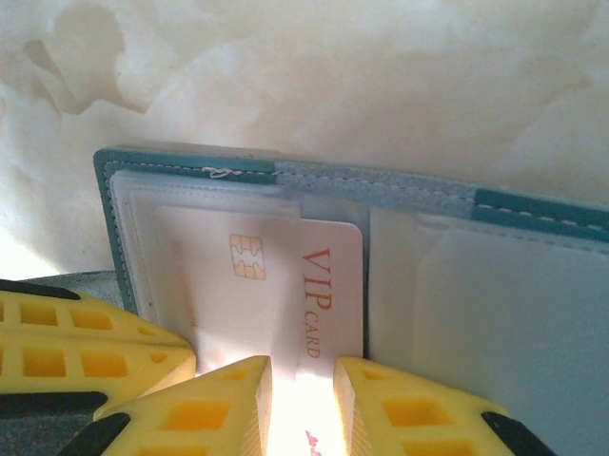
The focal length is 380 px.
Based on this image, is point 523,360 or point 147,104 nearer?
point 523,360

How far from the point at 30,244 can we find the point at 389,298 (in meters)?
0.143

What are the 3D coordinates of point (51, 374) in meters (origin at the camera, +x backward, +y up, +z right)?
(-0.077, -0.030, -0.053)

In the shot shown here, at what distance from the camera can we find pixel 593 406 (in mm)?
70

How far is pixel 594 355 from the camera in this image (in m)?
0.068

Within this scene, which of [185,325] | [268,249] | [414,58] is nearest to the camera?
[414,58]

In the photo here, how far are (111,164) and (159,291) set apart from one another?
3.8 centimetres

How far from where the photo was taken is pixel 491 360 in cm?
7.6

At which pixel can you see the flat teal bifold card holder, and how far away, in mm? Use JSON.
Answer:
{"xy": [190, 163], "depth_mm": 93}

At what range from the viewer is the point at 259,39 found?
0.253 feet

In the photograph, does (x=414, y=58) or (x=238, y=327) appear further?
(x=238, y=327)

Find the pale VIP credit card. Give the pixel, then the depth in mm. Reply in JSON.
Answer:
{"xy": [285, 275], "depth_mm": 87}

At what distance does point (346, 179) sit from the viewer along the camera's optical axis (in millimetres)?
77

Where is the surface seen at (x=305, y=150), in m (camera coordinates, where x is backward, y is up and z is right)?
(-0.082, 0.018, 0.000)

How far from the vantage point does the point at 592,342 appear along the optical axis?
6.7 cm

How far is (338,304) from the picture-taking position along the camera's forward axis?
0.279 ft

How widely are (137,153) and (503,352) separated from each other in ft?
0.328

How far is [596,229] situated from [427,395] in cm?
4.1

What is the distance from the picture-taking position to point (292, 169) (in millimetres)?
82
